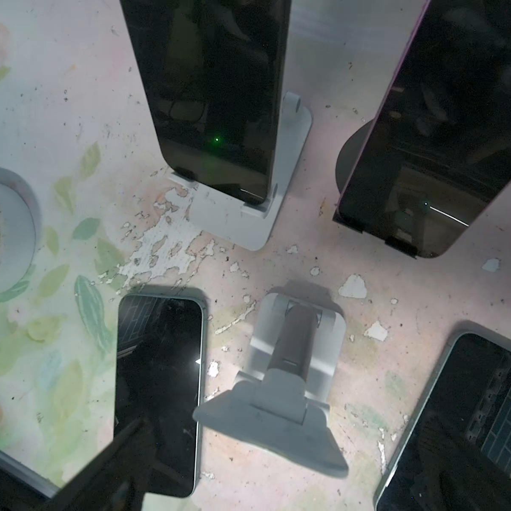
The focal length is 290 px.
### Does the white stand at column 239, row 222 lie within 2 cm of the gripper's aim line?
no

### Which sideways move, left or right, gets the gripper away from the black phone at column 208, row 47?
right

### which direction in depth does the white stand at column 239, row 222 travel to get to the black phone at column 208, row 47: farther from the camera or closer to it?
closer

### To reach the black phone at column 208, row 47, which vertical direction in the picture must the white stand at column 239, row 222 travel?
up

